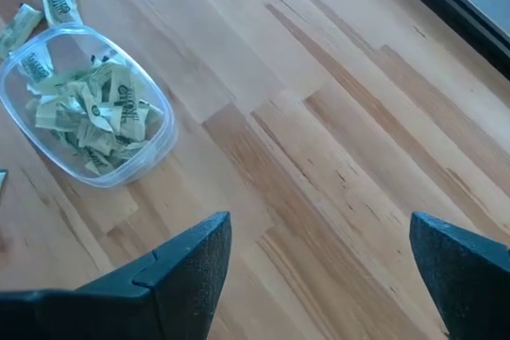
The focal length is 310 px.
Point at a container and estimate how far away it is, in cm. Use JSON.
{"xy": [74, 42], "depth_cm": 31.1}
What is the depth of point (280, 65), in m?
0.313
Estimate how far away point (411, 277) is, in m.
0.266
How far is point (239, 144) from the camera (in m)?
0.290
